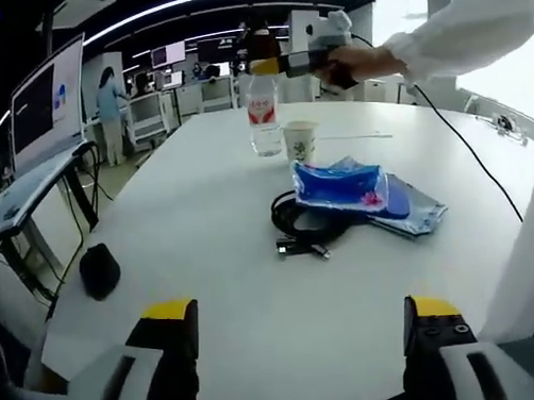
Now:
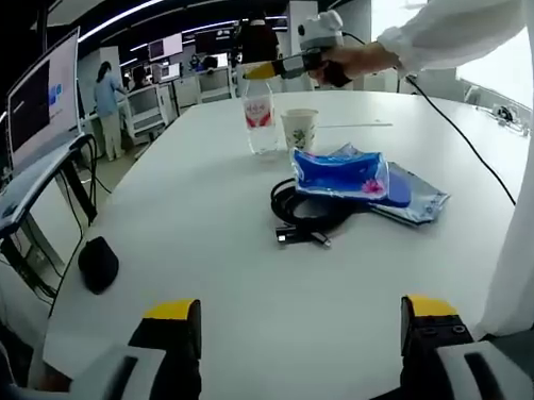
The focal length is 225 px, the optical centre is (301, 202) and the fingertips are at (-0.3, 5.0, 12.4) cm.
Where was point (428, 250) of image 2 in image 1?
[426, 262]
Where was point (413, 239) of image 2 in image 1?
[411, 251]
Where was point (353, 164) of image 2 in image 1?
[353, 177]
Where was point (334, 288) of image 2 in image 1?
[333, 299]
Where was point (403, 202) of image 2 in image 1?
[402, 214]
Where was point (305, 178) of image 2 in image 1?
[306, 191]
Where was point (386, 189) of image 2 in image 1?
[385, 202]
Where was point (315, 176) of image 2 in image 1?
[315, 188]
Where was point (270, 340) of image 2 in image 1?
[268, 350]
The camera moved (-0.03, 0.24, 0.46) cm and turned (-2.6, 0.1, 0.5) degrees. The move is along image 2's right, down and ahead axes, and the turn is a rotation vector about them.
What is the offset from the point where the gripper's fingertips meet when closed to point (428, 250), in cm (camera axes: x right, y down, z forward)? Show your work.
In image 1: (426, 262)
Lens distortion: too large to triangulate
Depth by eye ≈ 23.7 cm
Right of the camera ≈ 15.4 cm
Down from the camera ≈ 5.8 cm
From the fingertips = (right, down, depth) - fingertips = (15.4, 5.8, 23.7) - (-0.3, 5.0, 12.4) = (15.7, 0.8, 11.3) cm
Between the fingers? no
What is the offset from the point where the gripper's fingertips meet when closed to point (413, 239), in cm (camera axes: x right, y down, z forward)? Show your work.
In image 1: (411, 251)
Lens distortion: too large to triangulate
Depth by eye ≈ 25.2 cm
Right of the camera ≈ 13.9 cm
Down from the camera ≈ 4.7 cm
From the fingertips = (right, down, depth) - fingertips = (13.9, 4.7, 25.2) - (-0.3, 5.0, 12.4) = (14.2, -0.3, 12.8) cm
Between the fingers? no
